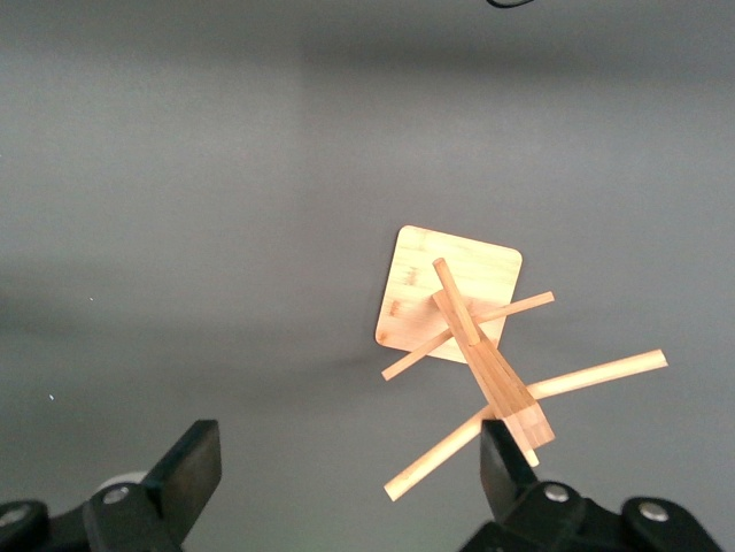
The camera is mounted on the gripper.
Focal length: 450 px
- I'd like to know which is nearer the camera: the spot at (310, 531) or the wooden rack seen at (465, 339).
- The wooden rack seen at (465, 339)
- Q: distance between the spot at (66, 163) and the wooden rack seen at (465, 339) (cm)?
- Approx. 54.3 cm
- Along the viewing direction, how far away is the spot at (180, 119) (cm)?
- Approx. 55.2 cm
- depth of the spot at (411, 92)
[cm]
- Approx. 54.3 cm
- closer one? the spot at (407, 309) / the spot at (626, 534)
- The spot at (626, 534)
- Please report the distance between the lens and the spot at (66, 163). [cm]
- Approx. 56.2 cm
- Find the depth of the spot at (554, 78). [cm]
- Approx. 53.8 cm
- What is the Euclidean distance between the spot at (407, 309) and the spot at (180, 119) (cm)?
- Approx. 37.3 cm
